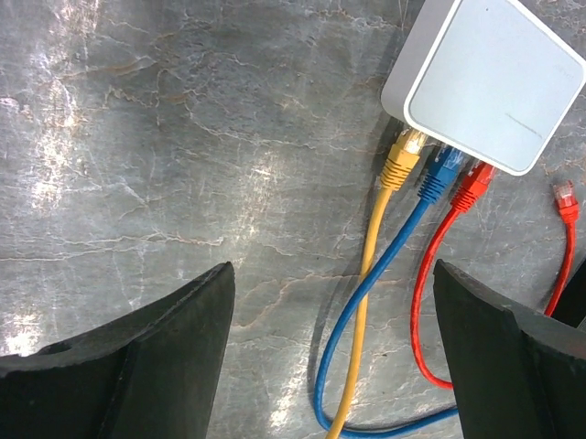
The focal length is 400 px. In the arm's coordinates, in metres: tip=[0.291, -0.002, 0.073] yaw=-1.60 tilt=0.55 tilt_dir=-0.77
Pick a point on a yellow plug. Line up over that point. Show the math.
Yellow plug: pixel (406, 146)
Where the gripper would land: (286, 201)
Error right in the image ~ 0.060 m
Error up in the image ~ 0.027 m
Image right, in the arm's axes = (cos(yaw), sin(yaw)) = (cos(-1.60), sin(-1.60)) = (-0.029, -1.000)
Image up, in the arm's axes = (-sin(yaw), cos(yaw)) = (1.000, -0.029)
Move = error right * image right + error up * image up = 0.060 * (-0.029, -1.000) + 0.027 * (1.000, -0.029) = (0.025, -0.061) m
New position = tip + move = (0.291, -0.002) + (0.025, -0.061) = (0.316, -0.063) m
Distance to move = sqrt(0.025**2 + (-0.061)**2) = 0.066 m
Lined up before moving (within 0.02 m)? 0.066 >= 0.02, so no
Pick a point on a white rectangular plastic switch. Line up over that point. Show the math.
White rectangular plastic switch: pixel (488, 78)
Where the gripper would land: (286, 201)
Error right in the image ~ 0.093 m
Error up in the image ~ 0.060 m
Image right, in the arm's axes = (cos(yaw), sin(yaw)) = (cos(-1.60), sin(-1.60)) = (-0.029, -1.000)
Image up, in the arm's axes = (-sin(yaw), cos(yaw)) = (1.000, -0.029)
Move = error right * image right + error up * image up = 0.093 * (-0.029, -1.000) + 0.060 * (1.000, -0.029) = (0.057, -0.095) m
New position = tip + move = (0.291, -0.002) + (0.057, -0.095) = (0.348, -0.097) m
Distance to move = sqrt(0.057**2 + (-0.095)**2) = 0.111 m
Lined up before moving (within 0.02 m)? 0.111 >= 0.02, so no
